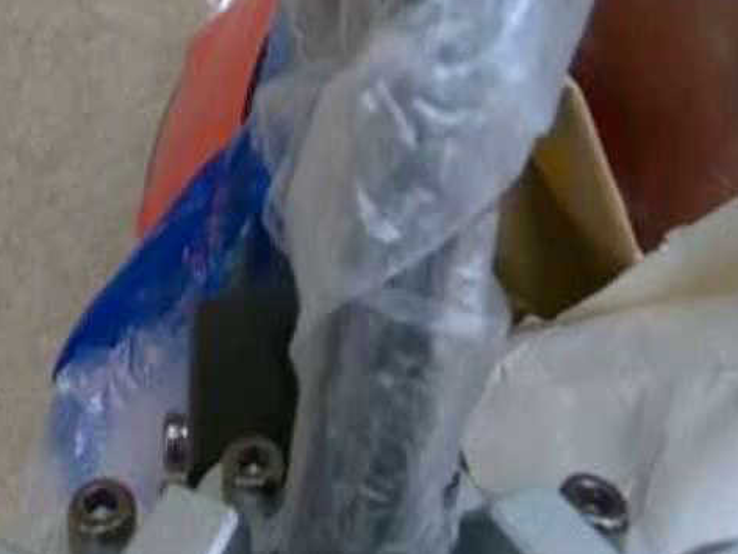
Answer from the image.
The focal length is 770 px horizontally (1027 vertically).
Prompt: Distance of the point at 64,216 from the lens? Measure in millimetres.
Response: It's about 415 millimetres away.

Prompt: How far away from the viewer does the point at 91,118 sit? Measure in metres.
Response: Approximately 0.427 metres.

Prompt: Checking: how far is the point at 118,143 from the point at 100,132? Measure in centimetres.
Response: Around 1.1 centimetres.

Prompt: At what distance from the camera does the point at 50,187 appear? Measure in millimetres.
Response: It's 413 millimetres away.

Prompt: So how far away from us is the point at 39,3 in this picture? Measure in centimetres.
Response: 41.8 centimetres or so.

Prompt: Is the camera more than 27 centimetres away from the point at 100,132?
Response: yes

